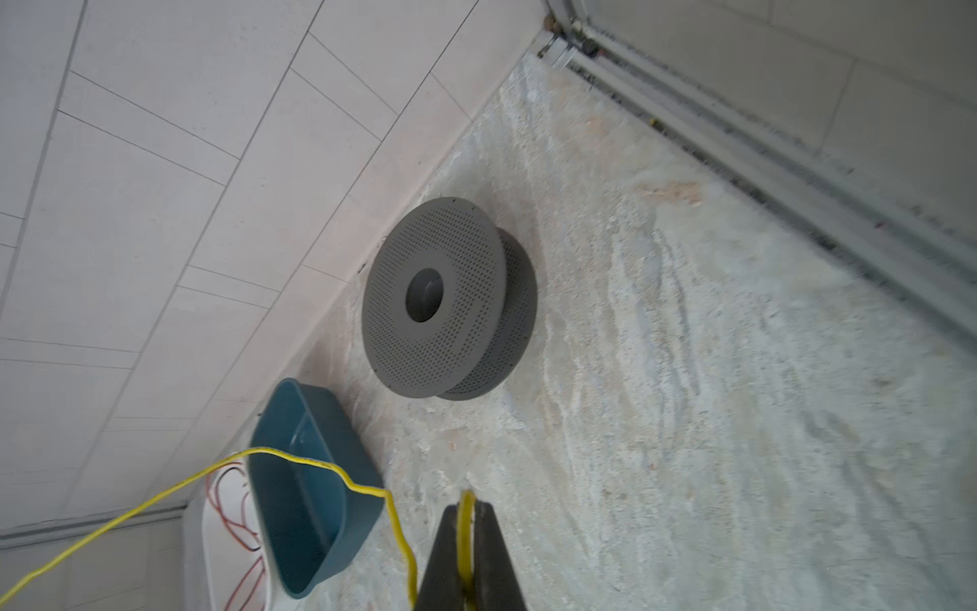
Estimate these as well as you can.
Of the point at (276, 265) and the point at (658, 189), the point at (276, 265) is higher.
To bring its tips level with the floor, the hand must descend 232 mm.
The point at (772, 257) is 0 mm above the floor.
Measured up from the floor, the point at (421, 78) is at 74 mm.
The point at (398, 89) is 88 mm above the floor.
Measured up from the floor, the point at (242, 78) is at 220 mm.
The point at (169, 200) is 231 mm above the floor.
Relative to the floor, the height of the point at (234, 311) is 112 mm.
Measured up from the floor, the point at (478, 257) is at 67 mm.
